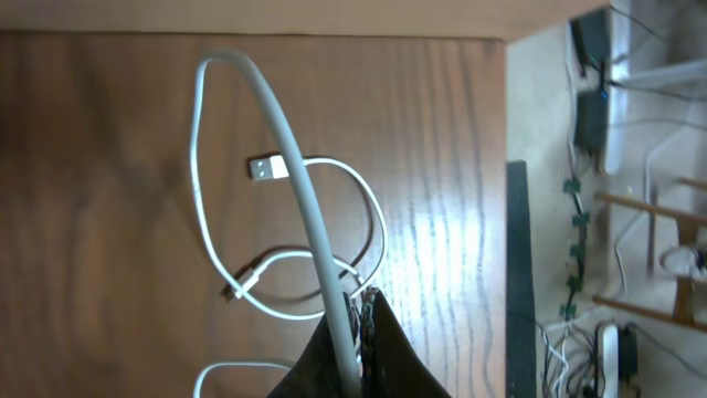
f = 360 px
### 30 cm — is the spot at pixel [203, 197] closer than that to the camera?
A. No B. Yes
B

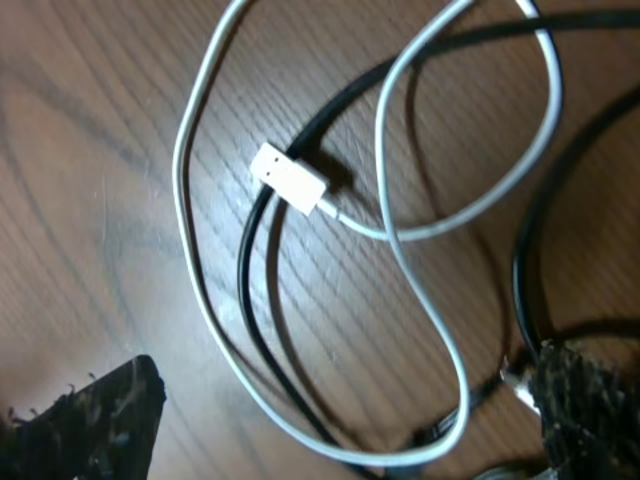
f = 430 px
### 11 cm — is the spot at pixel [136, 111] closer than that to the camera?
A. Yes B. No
B

